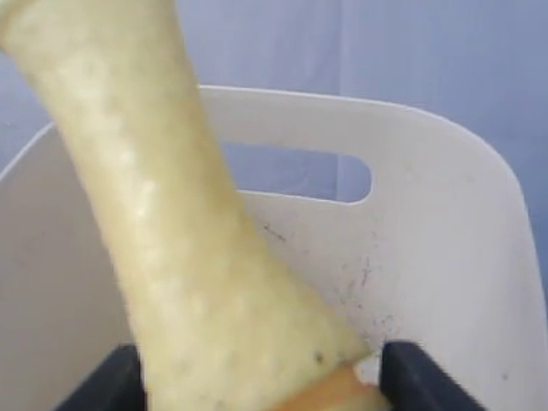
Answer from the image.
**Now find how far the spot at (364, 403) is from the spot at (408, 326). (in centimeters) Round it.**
Around 22 cm

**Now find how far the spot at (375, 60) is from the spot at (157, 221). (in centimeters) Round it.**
Around 32 cm

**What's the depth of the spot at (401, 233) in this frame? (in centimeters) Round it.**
Around 30 cm

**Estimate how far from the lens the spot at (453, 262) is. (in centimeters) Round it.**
Around 27 cm

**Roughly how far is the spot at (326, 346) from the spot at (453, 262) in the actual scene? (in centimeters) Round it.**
Around 17 cm

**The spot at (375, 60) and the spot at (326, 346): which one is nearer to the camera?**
The spot at (326, 346)

